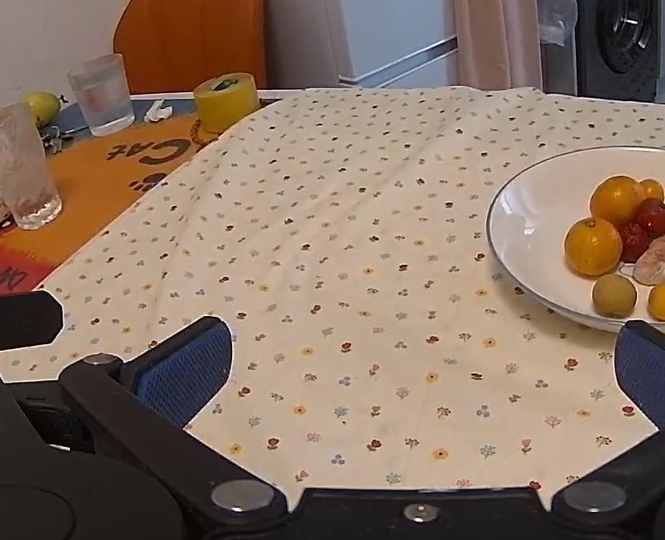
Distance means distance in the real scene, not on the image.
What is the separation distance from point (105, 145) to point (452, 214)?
530 mm

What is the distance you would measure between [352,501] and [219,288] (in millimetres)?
409

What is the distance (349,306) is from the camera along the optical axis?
416mm

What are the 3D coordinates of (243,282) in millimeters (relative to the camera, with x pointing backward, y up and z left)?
(-463, -10, 69)

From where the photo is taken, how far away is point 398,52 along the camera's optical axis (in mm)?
1248

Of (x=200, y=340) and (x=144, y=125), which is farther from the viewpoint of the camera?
(x=144, y=125)

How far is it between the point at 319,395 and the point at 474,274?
14.2 centimetres

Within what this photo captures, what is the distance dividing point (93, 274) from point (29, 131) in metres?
0.20

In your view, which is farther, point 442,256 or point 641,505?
point 442,256

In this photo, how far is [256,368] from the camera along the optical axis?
1.260ft

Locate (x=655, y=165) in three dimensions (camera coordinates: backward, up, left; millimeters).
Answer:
(-419, 78, -254)

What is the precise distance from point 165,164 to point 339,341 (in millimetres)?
397

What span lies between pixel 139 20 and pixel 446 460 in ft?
4.53

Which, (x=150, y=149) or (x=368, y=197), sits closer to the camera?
(x=368, y=197)

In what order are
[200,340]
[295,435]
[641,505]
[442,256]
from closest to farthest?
[641,505] → [200,340] → [295,435] → [442,256]

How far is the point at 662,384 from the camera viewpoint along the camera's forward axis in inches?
3.97

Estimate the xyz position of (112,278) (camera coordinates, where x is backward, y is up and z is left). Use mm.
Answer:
(-503, -12, 194)

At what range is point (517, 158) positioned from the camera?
0.53 metres

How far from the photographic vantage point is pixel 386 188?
0.52 m

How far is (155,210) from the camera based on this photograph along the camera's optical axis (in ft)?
1.90

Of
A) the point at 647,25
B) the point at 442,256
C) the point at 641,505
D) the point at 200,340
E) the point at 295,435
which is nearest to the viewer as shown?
the point at 641,505

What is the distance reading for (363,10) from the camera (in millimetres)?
1142

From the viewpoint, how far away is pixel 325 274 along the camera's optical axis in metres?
0.45
